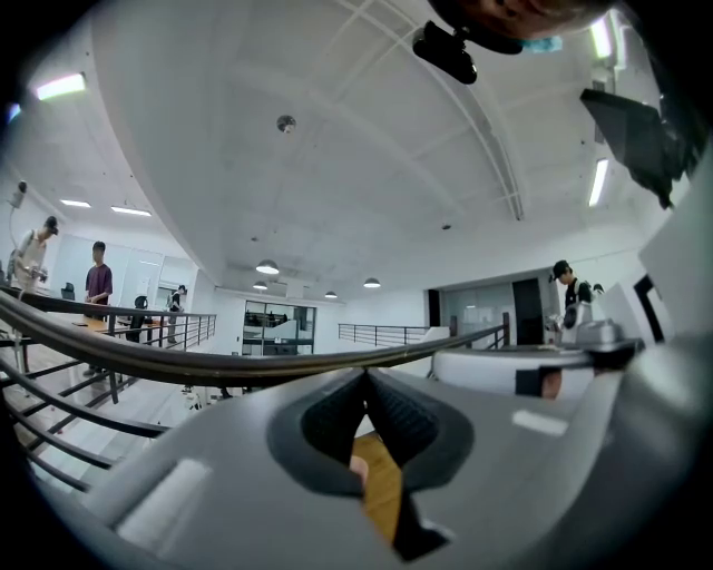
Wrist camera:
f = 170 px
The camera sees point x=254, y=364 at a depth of 14.4 inches.
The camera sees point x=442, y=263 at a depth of 178.7 inches.
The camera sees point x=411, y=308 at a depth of 215.9 inches.
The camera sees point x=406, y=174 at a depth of 99.0 inches.
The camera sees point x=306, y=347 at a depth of 280.9 inches.
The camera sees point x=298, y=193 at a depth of 114.7 inches.
